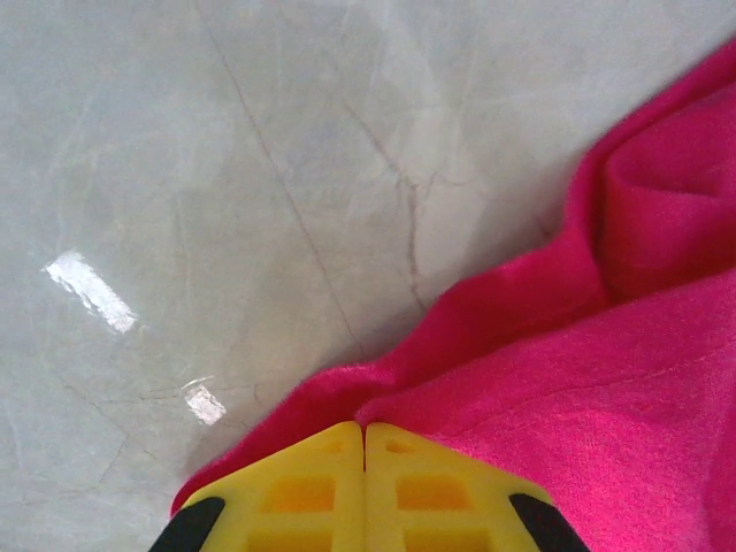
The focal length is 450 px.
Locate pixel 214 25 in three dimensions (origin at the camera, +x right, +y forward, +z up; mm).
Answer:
(-24, 74, 42)

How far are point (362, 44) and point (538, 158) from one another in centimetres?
4.1

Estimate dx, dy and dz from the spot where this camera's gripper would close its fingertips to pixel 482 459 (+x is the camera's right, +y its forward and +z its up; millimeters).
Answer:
(26, 6, -5)

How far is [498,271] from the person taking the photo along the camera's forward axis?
94 mm

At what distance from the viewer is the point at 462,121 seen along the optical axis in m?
0.085

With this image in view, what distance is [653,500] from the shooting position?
0.108 meters

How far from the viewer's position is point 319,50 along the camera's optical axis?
7.7 centimetres

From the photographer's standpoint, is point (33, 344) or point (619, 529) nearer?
point (33, 344)

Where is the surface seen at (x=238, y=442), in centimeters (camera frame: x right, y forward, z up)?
(-2.9, 10.7, -3.9)

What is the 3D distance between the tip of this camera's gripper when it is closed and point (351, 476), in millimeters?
25

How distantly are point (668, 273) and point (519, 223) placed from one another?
0.099 ft

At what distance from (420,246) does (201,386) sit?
57 mm

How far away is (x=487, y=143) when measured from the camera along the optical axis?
0.087 metres

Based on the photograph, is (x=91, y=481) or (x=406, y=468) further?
(x=91, y=481)

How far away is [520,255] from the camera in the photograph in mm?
98

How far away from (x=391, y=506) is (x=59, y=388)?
0.077 metres

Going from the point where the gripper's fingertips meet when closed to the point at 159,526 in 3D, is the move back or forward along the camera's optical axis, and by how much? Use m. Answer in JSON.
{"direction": "forward", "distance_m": 0.021}

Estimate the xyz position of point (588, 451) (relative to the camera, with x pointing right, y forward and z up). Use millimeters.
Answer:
(52, 102, -40)

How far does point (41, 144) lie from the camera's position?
77 millimetres

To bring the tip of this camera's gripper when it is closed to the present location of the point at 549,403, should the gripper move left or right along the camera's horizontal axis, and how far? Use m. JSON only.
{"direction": "right", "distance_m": 0.039}

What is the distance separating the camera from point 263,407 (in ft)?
0.342

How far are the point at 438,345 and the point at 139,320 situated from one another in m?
0.062

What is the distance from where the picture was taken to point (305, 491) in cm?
7.1

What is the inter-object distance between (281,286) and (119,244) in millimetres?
32
